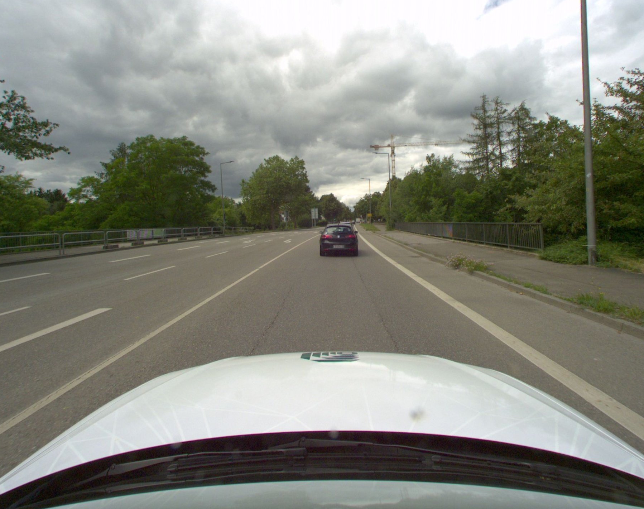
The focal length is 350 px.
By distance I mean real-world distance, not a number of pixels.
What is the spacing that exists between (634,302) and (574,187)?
647 cm

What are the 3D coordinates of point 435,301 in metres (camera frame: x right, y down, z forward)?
(2.13, 0.85, 6.65)

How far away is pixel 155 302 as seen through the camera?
684 centimetres

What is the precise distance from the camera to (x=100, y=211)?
38.7 meters

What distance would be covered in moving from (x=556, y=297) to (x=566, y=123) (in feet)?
30.2

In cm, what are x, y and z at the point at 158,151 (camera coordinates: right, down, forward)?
(-1683, -1054, 3507)

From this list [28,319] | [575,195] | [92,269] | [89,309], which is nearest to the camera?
[28,319]

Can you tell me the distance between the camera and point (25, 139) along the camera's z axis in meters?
20.4

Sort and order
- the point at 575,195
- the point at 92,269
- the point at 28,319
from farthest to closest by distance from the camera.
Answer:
1. the point at 92,269
2. the point at 575,195
3. the point at 28,319

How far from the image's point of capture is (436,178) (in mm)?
37882

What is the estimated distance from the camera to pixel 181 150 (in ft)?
118

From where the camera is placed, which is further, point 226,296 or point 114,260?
point 114,260

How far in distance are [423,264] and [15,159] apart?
86.8 ft

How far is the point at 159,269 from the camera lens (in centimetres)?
1165

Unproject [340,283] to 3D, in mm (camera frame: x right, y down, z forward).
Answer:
(464, 671, 8675)

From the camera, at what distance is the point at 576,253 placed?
31.8 feet

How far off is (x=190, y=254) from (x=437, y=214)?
952 inches

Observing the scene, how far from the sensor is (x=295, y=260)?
13983 mm

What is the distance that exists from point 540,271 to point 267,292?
6.77 meters

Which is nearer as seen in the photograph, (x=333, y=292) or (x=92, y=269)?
(x=333, y=292)

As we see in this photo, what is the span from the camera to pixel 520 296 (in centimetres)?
681

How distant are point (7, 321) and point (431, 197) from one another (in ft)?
108

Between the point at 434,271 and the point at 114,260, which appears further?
the point at 114,260
